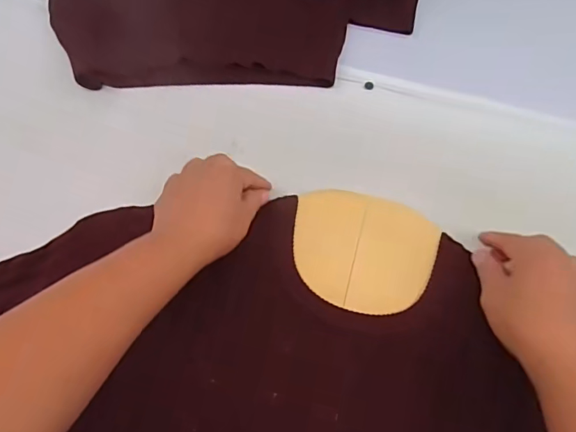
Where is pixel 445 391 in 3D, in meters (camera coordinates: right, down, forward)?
(0.131, 0.152, 0.423)

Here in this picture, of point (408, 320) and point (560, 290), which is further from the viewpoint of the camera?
point (408, 320)

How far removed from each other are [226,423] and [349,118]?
35.0cm

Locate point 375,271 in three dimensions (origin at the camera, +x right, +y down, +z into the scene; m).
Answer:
(0.082, 0.055, 0.477)

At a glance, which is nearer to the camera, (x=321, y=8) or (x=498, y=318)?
(x=498, y=318)

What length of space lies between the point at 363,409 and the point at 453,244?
7.28 inches

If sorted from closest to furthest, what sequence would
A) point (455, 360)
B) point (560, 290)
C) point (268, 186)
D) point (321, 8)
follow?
1. point (560, 290)
2. point (455, 360)
3. point (268, 186)
4. point (321, 8)

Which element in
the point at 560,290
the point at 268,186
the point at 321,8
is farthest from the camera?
the point at 321,8

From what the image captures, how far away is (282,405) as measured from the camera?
0.413 metres

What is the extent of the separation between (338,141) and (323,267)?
6.02 inches

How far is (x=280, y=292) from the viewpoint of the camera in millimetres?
455

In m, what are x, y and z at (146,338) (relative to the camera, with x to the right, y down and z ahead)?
(-0.130, 0.113, 0.415)

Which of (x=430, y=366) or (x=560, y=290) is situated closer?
(x=560, y=290)

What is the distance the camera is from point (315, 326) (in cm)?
44.8

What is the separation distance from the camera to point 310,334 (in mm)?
444

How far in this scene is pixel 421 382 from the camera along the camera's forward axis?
0.429 metres

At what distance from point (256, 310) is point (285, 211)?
0.109 m

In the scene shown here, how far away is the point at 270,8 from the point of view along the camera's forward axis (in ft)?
2.041

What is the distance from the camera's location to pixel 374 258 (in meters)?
0.483

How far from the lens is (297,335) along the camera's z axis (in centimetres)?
44.1

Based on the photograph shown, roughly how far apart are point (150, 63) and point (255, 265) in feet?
0.930

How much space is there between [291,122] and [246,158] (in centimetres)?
6.8

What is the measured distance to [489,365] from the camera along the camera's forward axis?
42.7cm
